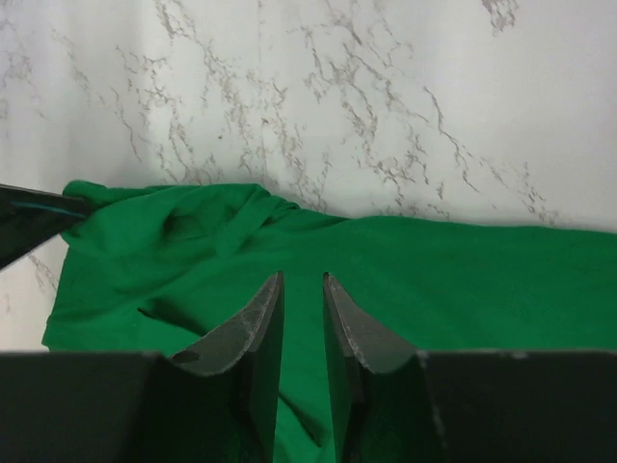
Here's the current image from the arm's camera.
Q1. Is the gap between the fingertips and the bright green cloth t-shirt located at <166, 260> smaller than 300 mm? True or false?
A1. True

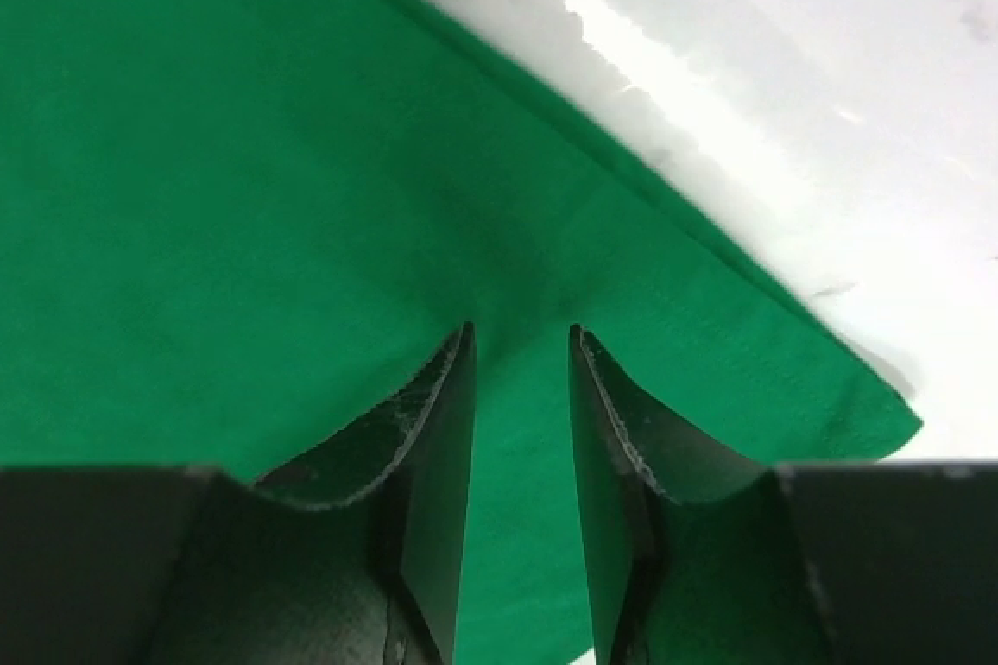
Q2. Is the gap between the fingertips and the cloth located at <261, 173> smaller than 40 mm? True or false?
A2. False

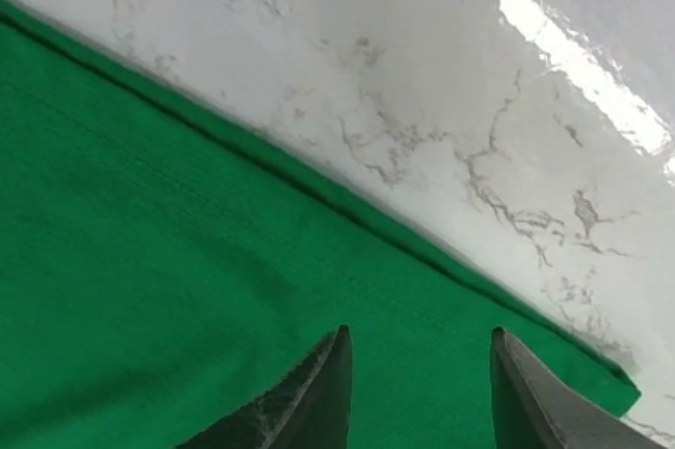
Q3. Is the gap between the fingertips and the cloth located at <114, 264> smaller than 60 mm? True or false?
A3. False

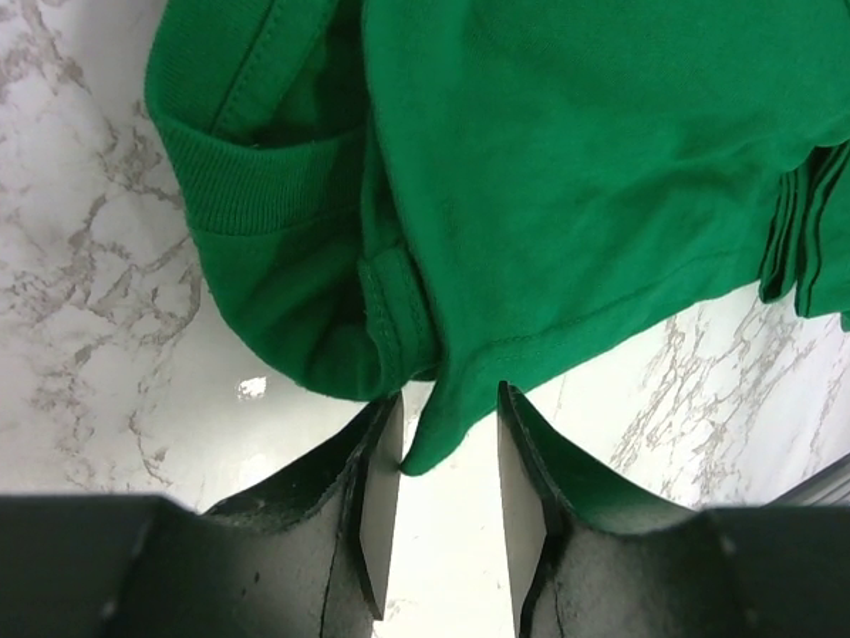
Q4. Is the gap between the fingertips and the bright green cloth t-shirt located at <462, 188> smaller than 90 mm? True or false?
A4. True

